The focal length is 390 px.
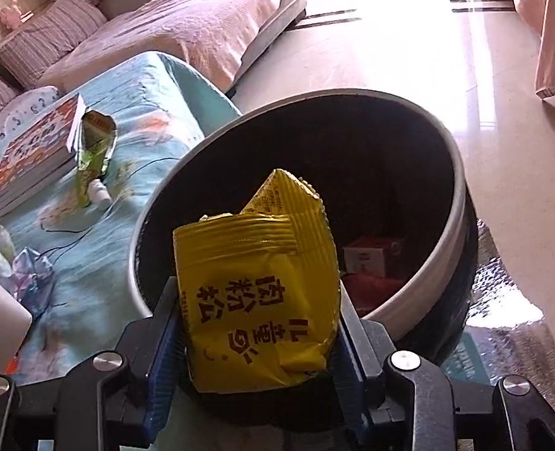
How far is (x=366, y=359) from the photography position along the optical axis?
0.08m

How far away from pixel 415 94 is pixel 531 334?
0.90 meters

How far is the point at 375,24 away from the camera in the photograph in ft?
4.85

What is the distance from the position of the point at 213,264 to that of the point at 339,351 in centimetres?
4.0

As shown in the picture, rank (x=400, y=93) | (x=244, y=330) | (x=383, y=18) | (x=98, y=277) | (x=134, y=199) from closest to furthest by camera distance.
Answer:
1. (x=244, y=330)
2. (x=98, y=277)
3. (x=134, y=199)
4. (x=400, y=93)
5. (x=383, y=18)

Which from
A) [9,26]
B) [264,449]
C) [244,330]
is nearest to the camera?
[244,330]

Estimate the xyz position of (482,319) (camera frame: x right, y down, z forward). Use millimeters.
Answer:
(233, 111, 391)

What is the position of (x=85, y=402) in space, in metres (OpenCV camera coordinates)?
(-0.036, 0.035, 0.063)

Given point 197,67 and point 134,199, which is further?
point 197,67

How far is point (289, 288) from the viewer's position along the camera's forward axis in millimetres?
101

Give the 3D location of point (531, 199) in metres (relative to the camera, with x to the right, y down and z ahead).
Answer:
(0.527, -0.039, 0.681)

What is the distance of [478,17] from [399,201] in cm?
143.2

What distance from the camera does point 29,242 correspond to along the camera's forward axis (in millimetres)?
336

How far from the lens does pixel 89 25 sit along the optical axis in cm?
194.3

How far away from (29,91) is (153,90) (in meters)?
1.71

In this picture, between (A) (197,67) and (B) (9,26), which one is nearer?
(A) (197,67)

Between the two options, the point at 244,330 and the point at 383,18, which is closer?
the point at 244,330

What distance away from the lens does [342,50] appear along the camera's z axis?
4.634ft

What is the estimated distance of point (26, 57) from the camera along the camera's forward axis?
1.73m

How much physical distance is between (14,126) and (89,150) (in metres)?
1.50

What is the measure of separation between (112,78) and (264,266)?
0.63m

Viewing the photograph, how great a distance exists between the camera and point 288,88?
4.454 ft

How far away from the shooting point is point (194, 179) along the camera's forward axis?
0.28 metres
